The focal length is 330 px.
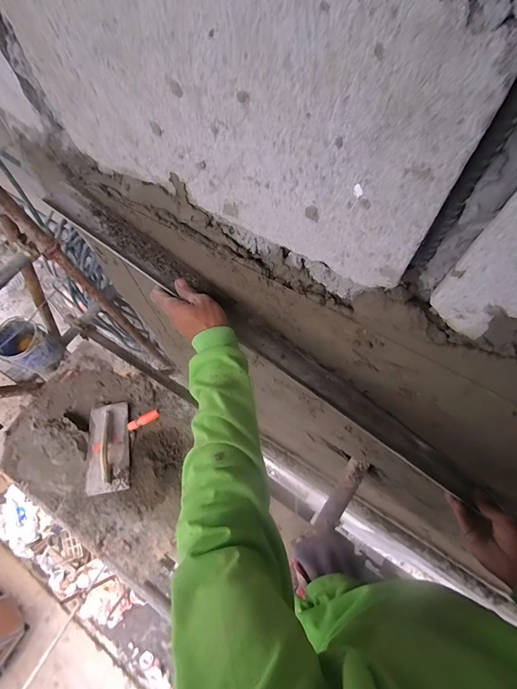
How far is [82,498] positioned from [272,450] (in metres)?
0.721

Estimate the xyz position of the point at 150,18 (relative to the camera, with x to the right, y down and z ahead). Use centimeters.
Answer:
(-6.9, -21.0, 21.3)

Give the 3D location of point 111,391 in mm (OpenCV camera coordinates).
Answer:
(-606, 196, 1368)

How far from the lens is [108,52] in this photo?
253 millimetres

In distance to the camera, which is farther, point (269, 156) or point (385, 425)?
point (385, 425)

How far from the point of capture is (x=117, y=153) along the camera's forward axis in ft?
1.162

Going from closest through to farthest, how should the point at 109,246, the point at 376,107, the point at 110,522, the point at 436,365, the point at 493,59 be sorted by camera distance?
the point at 493,59 → the point at 376,107 → the point at 436,365 → the point at 109,246 → the point at 110,522

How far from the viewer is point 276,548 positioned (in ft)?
1.074

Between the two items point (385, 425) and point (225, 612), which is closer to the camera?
point (225, 612)

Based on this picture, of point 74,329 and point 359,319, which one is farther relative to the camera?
point 74,329

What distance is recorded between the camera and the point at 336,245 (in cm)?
28.7

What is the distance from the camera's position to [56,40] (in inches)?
10.74

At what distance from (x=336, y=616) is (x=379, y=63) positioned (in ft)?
1.749

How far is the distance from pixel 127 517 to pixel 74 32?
4.242 feet

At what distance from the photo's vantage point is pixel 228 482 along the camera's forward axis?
0.331 metres

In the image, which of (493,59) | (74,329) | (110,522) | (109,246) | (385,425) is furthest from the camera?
(74,329)

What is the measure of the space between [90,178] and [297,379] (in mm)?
378

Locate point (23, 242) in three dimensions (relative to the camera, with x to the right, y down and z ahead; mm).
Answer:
(-835, -365, 1178)

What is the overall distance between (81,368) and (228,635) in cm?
141.9

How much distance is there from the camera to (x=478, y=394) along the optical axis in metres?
0.316

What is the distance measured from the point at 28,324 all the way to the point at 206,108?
1420 millimetres

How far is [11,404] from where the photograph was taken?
1.369 meters

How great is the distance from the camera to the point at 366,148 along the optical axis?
0.204 m
